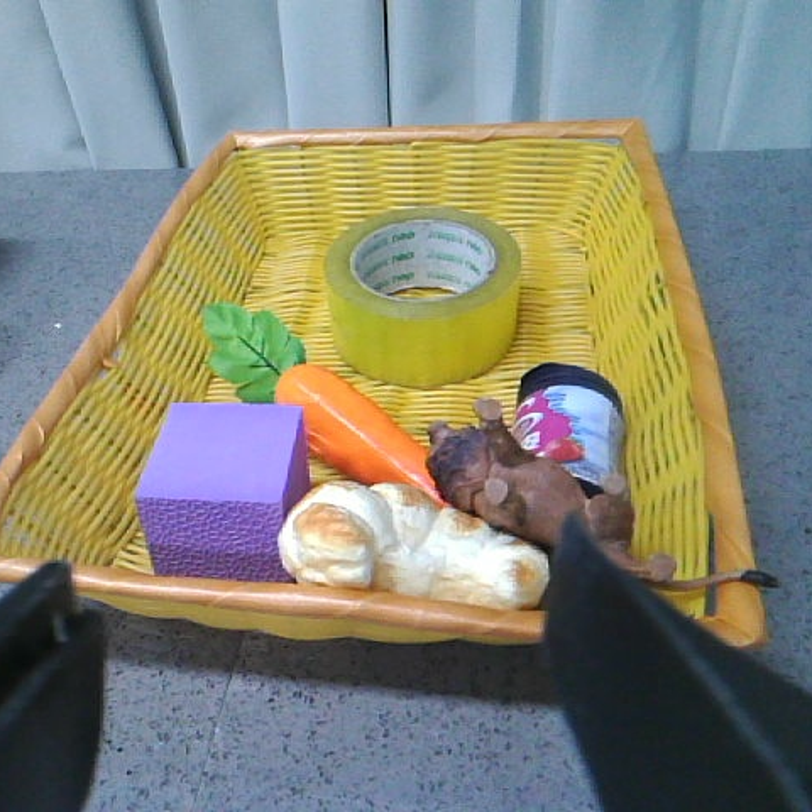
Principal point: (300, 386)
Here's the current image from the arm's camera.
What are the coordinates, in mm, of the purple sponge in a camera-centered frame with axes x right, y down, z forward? (-30, 35, 331)
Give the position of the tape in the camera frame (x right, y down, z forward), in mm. (56, -26, 450)
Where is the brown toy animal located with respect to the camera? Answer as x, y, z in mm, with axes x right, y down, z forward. (82, 39, 310)
